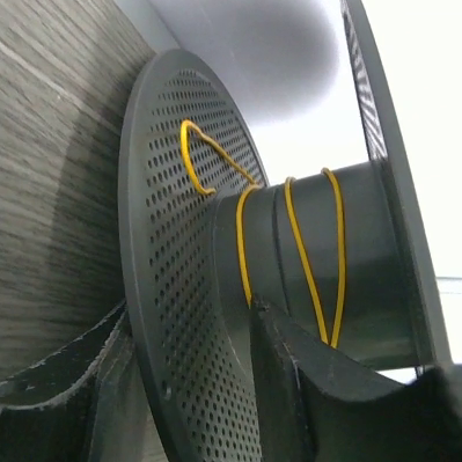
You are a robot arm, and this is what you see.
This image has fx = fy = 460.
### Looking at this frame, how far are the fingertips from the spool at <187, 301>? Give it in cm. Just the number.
1.1

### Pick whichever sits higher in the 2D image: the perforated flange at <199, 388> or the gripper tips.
the gripper tips

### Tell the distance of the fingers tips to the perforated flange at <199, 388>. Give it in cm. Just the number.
2.8

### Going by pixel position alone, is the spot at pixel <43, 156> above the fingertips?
yes

